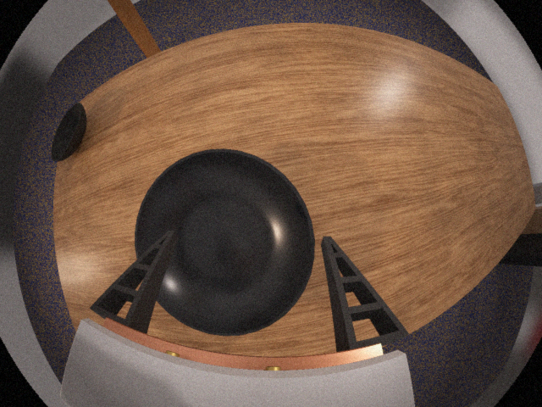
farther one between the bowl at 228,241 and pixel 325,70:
Pixel 325,70
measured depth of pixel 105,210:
186 mm
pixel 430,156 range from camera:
187 mm
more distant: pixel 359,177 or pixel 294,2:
Pixel 294,2
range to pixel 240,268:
172 mm
